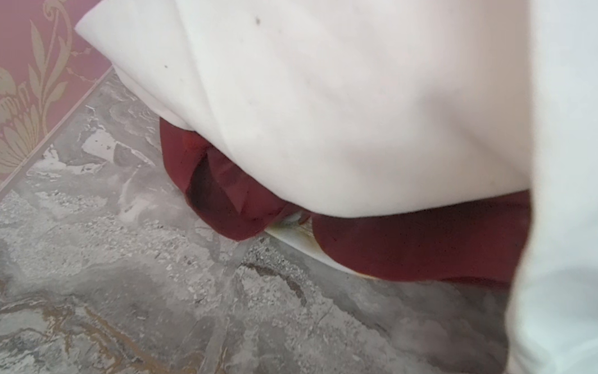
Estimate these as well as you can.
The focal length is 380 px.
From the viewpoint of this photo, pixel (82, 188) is 240 mm away.
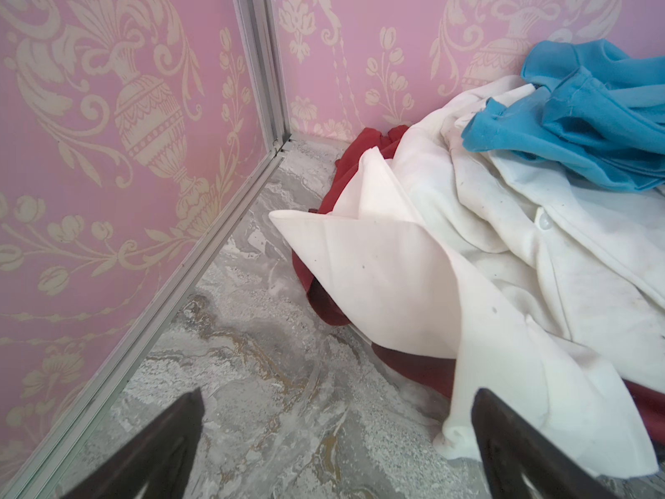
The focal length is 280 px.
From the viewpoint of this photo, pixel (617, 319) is 161 mm away.
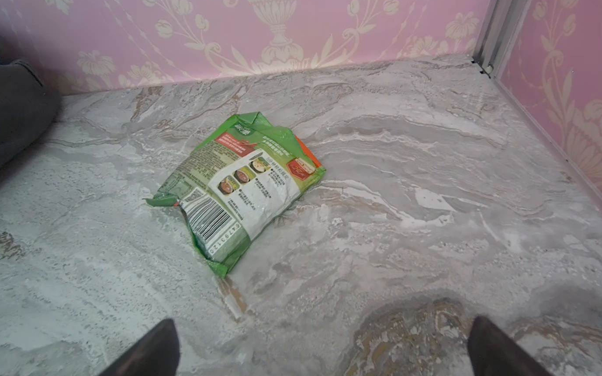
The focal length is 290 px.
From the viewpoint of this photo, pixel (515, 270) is 218 mm away.
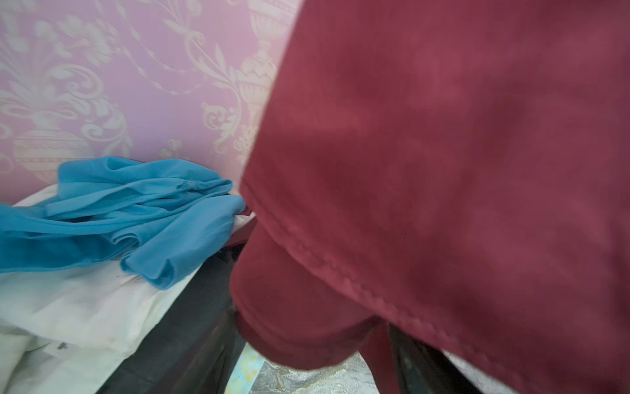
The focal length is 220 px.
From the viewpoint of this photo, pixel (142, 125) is 359 mm away.
